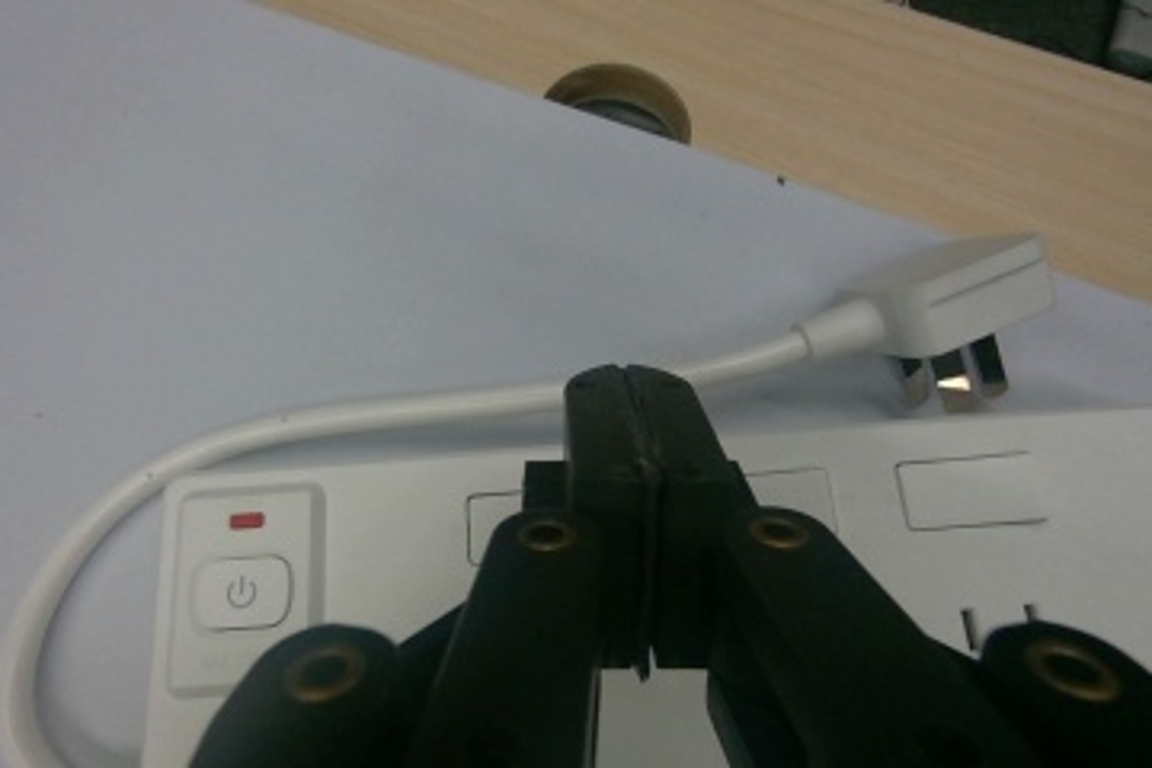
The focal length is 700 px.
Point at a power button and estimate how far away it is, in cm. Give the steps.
Location: (241, 590)
Opposite edges: (193, 593), (289, 593)
Size in the image = 289 - 193 = 96 px
Actual size ≈ 1.9 cm
Distance from the camera = focal length * actual size / size in the image = 700 * 1.9 / 96 = 13.9 cm
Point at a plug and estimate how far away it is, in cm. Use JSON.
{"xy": [923, 312], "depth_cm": 14.1}
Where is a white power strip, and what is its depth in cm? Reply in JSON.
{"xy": [1009, 516], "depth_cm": 13.7}
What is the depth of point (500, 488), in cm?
13.9
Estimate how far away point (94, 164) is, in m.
0.191
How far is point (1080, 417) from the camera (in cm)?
14.4
